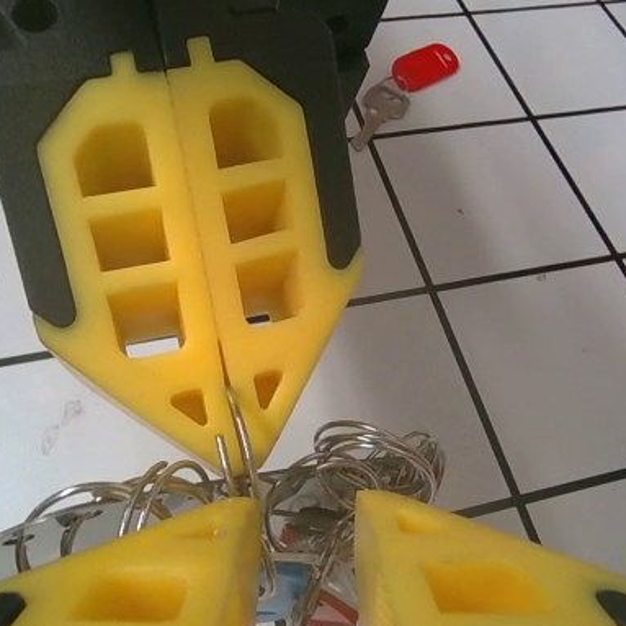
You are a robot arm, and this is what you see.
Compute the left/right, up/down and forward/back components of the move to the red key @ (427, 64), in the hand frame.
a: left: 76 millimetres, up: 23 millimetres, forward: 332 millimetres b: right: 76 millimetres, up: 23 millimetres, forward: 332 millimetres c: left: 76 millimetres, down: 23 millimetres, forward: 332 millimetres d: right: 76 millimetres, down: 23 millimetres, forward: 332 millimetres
b: right: 76 millimetres, up: 23 millimetres, forward: 332 millimetres

